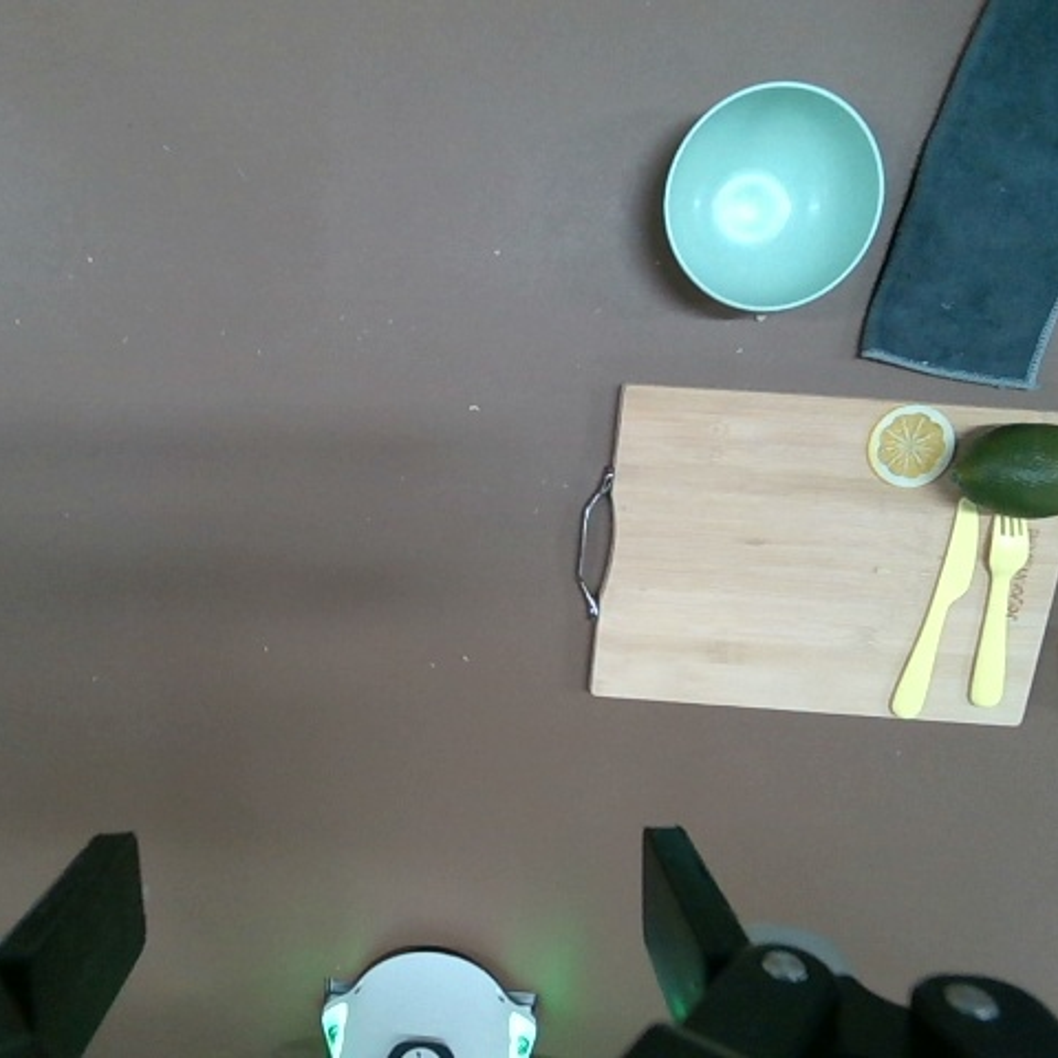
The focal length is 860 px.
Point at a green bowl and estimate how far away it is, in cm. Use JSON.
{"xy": [776, 186], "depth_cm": 56.1}
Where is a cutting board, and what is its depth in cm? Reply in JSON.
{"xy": [770, 571], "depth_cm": 62.6}
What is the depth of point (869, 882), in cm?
69.8
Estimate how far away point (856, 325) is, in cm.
59.1
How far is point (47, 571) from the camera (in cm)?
66.9
